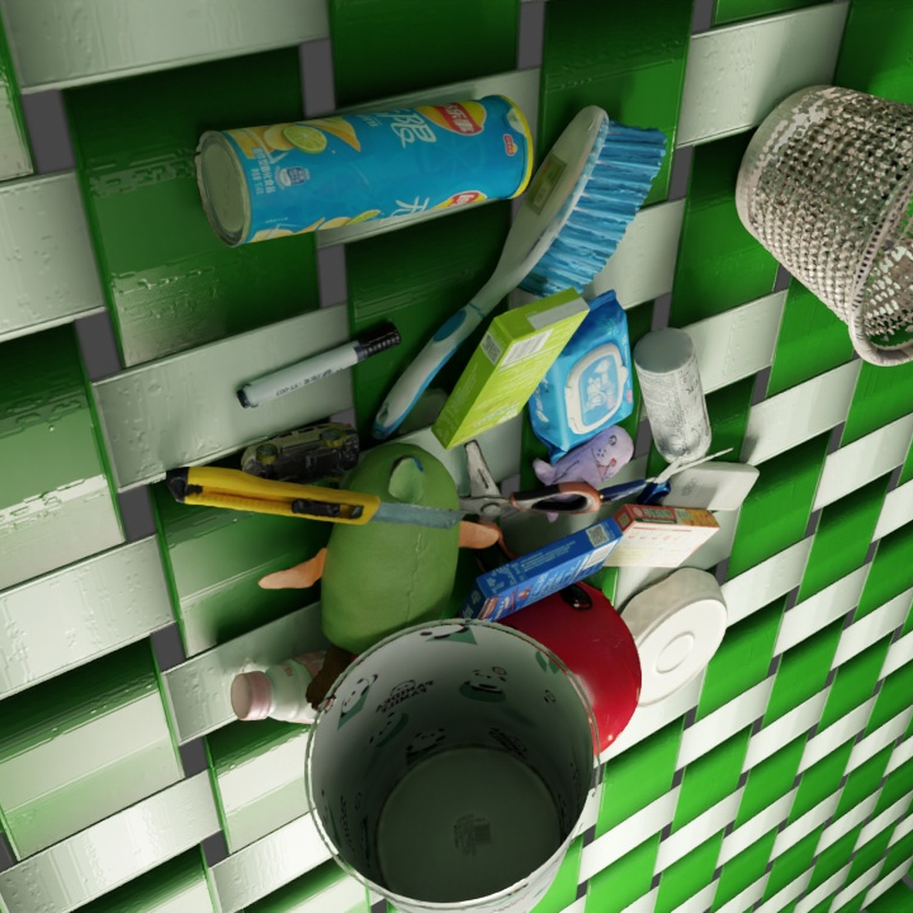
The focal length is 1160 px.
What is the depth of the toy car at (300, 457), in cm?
88.1
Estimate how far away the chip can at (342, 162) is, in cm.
75.6
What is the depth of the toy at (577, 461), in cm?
110.9
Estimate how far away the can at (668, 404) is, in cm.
112.7
